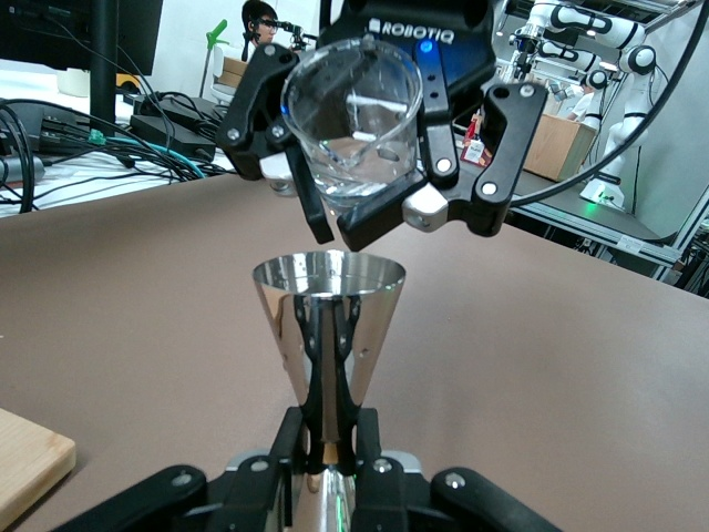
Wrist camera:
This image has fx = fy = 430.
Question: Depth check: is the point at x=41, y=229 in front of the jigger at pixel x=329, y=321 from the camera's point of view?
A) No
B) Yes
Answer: A)

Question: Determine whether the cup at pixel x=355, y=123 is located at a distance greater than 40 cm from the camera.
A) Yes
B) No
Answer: B)

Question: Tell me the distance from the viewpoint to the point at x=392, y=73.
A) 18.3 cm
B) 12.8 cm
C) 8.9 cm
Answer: A)

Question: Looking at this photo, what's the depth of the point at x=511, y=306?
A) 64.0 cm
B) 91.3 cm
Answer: A)

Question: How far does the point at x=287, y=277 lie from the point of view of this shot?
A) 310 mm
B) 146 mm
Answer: B)

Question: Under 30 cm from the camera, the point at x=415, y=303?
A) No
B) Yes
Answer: A)

